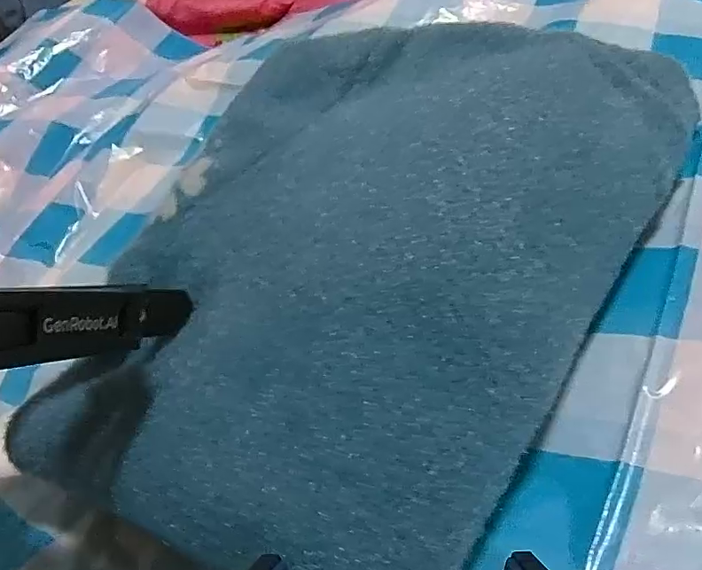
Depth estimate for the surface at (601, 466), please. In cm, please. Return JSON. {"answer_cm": 20.9}
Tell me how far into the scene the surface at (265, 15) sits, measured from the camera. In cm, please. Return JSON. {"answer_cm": 79.1}
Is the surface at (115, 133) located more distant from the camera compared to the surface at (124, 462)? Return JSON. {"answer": true}
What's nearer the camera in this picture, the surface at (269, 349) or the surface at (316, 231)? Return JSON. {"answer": "surface at (269, 349)"}
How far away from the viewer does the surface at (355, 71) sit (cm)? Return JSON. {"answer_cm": 32.5}
